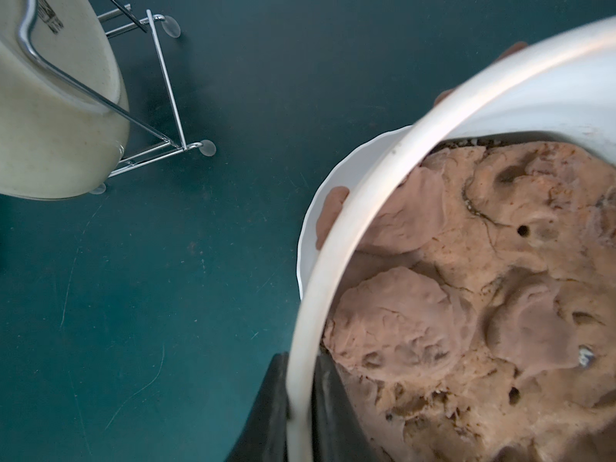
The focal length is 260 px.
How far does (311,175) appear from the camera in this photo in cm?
23.5

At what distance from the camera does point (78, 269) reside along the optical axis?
25.7cm

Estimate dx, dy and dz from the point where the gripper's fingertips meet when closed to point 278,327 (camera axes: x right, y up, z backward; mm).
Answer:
(-27, -37, -150)

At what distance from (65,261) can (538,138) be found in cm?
38.1

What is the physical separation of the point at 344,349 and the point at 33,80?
0.188 m

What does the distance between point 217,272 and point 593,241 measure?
252 mm

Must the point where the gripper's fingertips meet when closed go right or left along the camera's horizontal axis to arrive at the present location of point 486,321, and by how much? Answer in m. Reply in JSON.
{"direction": "right", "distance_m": 0.081}

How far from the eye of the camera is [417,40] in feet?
0.727

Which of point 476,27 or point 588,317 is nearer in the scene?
point 588,317

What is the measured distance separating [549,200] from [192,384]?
11.90 inches

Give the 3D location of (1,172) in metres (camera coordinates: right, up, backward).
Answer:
(-0.143, 0.026, -0.118)

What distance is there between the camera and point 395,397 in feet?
0.387

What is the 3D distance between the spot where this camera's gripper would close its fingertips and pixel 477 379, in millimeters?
81

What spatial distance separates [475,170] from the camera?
0.113 metres

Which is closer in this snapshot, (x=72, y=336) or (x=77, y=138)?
(x=77, y=138)

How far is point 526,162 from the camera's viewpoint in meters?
0.111

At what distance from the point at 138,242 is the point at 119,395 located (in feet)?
0.483

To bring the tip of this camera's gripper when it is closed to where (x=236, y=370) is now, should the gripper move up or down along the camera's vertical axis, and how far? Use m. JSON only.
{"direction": "down", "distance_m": 0.077}

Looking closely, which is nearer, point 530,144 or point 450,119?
point 450,119

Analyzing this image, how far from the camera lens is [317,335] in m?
0.071

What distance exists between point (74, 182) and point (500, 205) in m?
0.226

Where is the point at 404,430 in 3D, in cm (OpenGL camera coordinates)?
(4.3, -8.4, -11.9)

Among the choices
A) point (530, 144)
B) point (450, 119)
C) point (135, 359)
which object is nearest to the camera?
point (450, 119)

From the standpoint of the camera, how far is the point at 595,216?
0.113 m

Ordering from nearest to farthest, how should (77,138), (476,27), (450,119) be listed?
1. (450,119)
2. (77,138)
3. (476,27)

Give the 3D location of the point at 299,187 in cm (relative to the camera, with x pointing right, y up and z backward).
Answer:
(-0.8, 3.7, -23.7)

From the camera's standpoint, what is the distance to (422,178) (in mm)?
109
